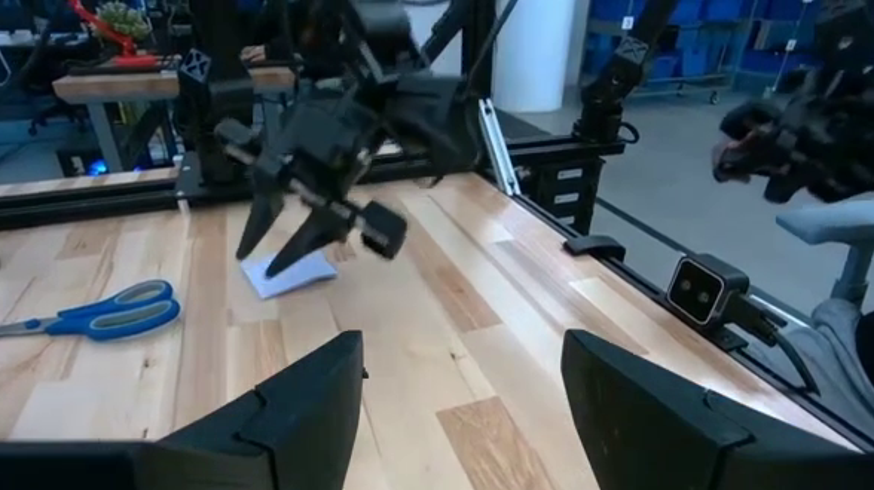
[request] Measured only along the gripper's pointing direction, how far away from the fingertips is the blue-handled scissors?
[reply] about 10.8 inches
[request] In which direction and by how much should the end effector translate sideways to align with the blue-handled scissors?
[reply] left: 9.8 inches
